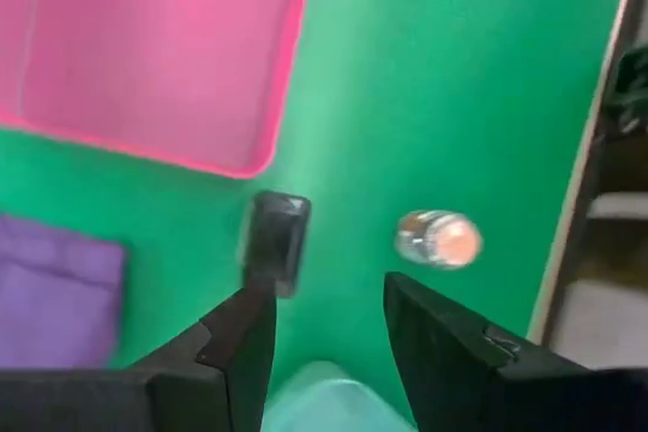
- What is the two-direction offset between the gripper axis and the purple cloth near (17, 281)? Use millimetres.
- The gripper should go 197 millimetres left and 71 millimetres down.
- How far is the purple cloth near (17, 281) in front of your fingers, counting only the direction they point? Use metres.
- About 0.130 metres, forward only.
